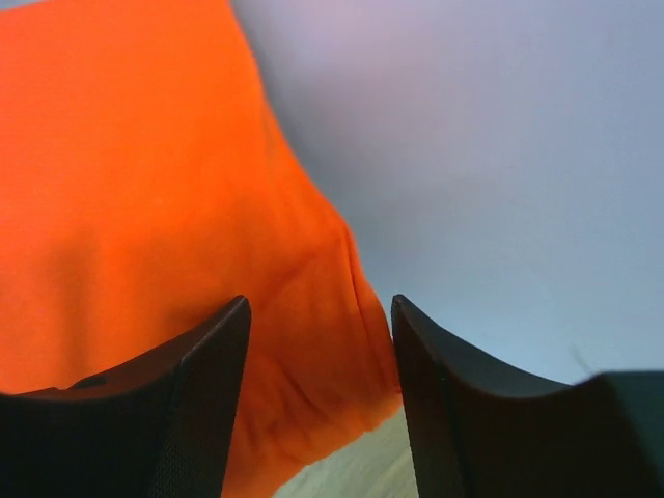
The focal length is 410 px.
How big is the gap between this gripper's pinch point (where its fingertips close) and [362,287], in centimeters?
2.0

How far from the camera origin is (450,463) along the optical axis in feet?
0.25

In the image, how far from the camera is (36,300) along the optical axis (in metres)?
0.14

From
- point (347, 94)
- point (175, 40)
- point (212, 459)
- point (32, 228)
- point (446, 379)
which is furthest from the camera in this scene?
point (347, 94)

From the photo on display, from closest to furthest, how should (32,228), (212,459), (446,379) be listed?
1. (446,379)
2. (212,459)
3. (32,228)

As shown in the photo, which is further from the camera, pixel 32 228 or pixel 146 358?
pixel 32 228

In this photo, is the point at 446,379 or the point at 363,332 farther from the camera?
the point at 363,332

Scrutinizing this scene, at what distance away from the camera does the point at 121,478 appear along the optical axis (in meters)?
0.07

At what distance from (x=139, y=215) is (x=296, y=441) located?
106 millimetres

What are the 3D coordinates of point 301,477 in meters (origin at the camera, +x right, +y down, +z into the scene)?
(-0.015, 0.101, 0.180)

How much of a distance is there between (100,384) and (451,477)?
67 millimetres

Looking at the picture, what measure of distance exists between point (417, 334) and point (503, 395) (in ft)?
0.16

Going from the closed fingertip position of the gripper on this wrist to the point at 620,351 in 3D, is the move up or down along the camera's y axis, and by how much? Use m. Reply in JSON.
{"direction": "down", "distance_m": 0.021}

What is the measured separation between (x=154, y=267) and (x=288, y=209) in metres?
0.06

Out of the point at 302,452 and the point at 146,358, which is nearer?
the point at 146,358

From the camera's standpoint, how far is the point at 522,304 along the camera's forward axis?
0.592 feet

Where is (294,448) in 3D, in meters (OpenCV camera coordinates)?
(-0.016, 0.077, 0.159)

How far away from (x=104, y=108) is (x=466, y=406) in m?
0.16

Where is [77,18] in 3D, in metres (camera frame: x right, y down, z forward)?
(-0.095, -0.086, 0.149)

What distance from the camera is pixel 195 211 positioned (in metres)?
0.16

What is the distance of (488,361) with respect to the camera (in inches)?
3.43

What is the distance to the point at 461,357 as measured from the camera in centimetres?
8.9

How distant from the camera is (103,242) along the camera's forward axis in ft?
0.48

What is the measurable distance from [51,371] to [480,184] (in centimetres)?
17.9

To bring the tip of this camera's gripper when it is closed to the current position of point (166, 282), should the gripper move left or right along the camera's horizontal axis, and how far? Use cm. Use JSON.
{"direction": "left", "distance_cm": 5.8}

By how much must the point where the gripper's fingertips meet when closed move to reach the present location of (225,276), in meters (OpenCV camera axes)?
(-0.037, -0.010, 0.013)

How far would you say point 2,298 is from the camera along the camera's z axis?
0.449 feet
